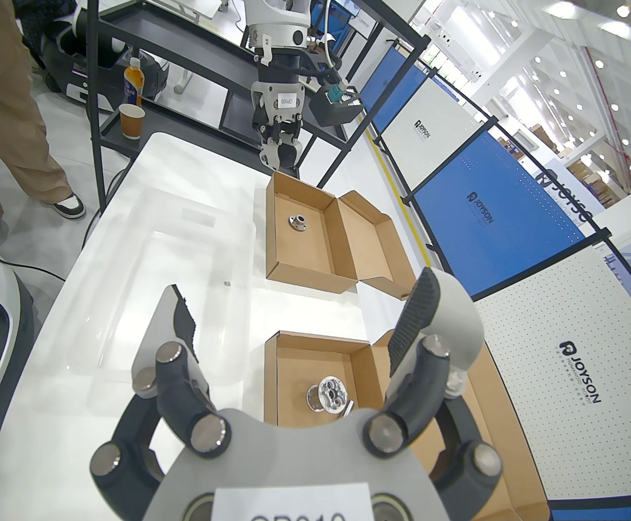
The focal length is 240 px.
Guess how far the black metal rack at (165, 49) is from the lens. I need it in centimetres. About 52.2 cm
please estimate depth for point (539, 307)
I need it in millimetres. About 1541 mm
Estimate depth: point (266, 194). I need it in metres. About 0.638 m
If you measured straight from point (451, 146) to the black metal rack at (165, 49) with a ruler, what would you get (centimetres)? About 287.3 cm
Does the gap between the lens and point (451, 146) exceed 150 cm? Yes
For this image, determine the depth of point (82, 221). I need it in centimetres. About 104.6 cm
